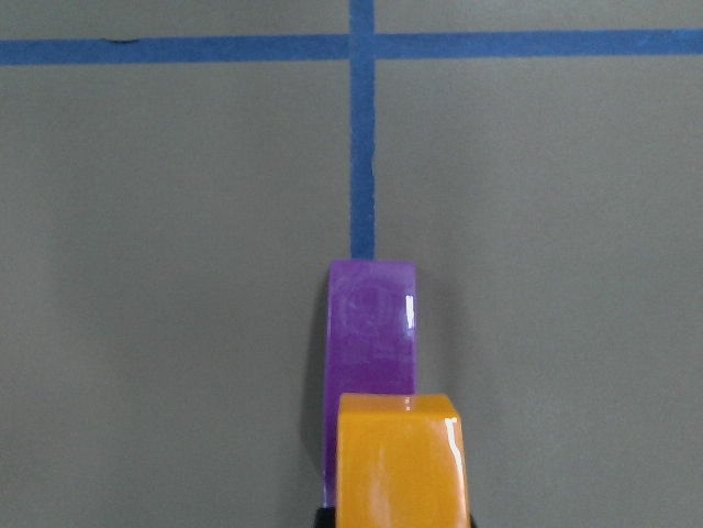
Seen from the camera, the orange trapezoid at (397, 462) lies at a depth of 0.133m.
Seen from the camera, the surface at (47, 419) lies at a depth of 0.211m.
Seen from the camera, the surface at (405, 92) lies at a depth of 0.204m.
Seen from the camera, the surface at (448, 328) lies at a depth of 0.206m.
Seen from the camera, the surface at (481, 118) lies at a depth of 0.203m.
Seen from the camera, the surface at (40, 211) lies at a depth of 0.209m.
